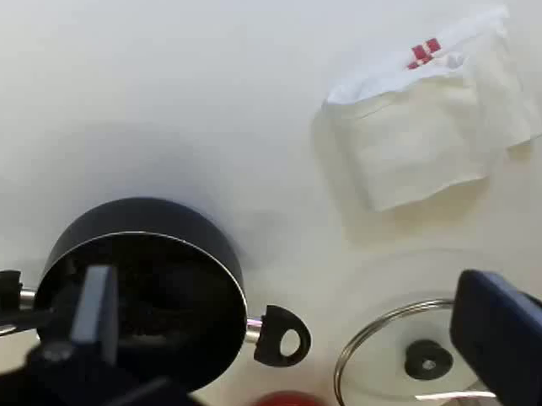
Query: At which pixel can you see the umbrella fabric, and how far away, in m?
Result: Umbrella fabric not visible
Query: Locate a folded white cloth with one point.
Result: column 424, row 136
Query: Report the depth value at point column 127, row 281.
Result: 0.746 m
